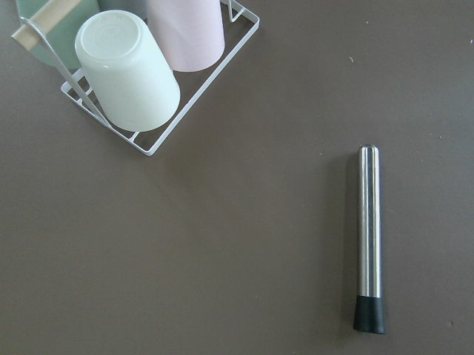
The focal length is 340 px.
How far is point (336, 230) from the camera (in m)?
0.395
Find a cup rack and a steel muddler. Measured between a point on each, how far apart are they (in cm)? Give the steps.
Cup rack: at (151, 152), depth ≈ 39.7 cm
Steel muddler: at (368, 237), depth ≈ 38.4 cm
Gap across the image ≈ 26.3 cm
Depth gap = 39.7 - 38.4 = 1.3 cm
Straight-line distance = sqrt(gap across the image^2 + depth gap^2) = sqrt(26.3^2 + 1.3^2) = 26.3 cm
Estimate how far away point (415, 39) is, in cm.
46.3
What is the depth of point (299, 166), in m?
0.410
